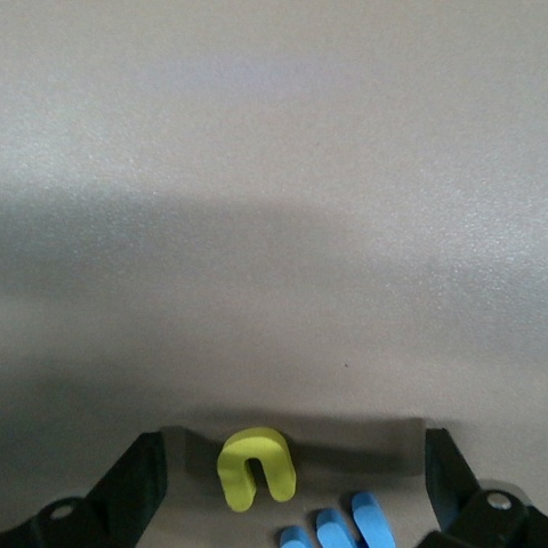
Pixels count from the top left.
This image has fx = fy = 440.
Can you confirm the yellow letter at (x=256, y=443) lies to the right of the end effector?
No.
